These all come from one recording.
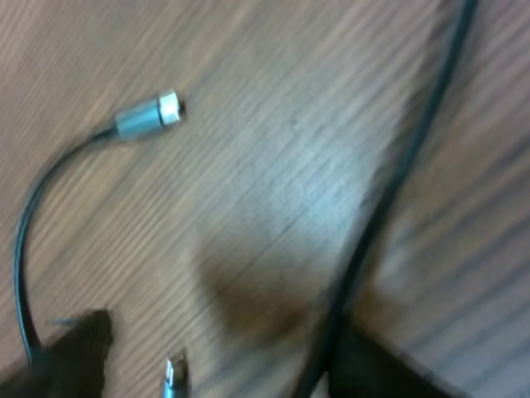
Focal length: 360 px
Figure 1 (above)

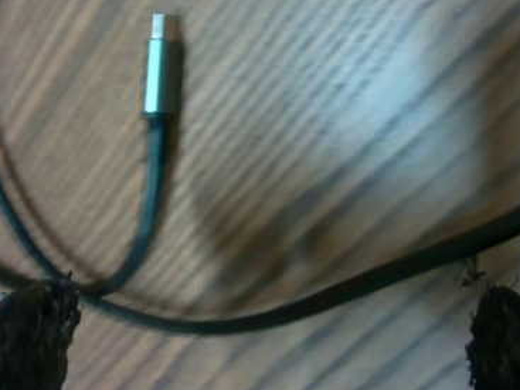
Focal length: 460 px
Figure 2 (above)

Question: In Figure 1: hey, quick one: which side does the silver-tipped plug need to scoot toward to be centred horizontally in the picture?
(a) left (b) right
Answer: (b)

